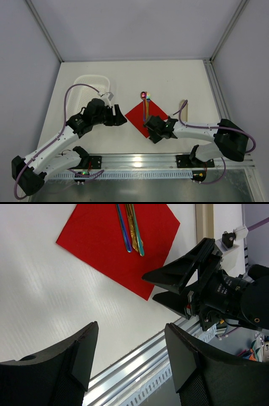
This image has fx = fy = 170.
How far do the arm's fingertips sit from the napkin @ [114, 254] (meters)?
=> Around 0.188 meters, I'd say.
